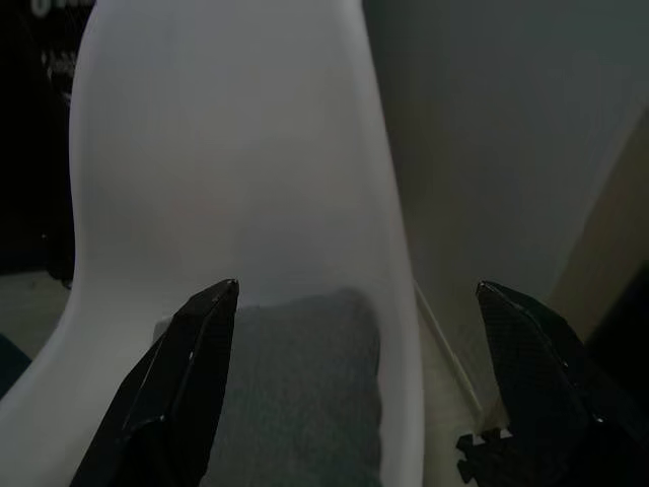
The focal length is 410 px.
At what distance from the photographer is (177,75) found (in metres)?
0.41

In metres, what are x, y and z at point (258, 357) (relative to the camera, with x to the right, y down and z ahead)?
(-0.055, 0.099, 0.345)

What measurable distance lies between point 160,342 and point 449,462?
0.83m

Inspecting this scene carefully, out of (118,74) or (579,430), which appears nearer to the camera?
(579,430)

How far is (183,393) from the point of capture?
73 millimetres

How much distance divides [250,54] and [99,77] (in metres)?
0.16

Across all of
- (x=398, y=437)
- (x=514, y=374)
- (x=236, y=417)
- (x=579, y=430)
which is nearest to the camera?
(x=579, y=430)

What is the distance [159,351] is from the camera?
3.24 inches

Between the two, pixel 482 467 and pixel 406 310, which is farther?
pixel 482 467

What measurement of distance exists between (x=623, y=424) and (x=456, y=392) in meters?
0.85

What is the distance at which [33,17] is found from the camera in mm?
587

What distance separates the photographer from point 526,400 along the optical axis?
8.6 centimetres

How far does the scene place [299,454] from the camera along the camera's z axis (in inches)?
11.20

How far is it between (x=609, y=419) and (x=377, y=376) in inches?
13.76

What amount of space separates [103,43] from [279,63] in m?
0.18

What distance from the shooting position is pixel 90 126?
1.403 ft

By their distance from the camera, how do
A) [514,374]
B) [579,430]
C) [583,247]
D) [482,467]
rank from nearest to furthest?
[579,430], [514,374], [583,247], [482,467]

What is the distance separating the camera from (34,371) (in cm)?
47.9

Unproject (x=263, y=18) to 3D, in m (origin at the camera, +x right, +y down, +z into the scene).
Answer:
(-0.055, -0.196, 0.371)

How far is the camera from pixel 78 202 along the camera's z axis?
0.47 meters

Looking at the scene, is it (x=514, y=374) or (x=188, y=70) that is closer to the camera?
(x=514, y=374)

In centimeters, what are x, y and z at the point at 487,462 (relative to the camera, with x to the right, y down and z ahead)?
(29.6, 40.6, 75.1)

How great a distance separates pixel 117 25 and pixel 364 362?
0.39 metres
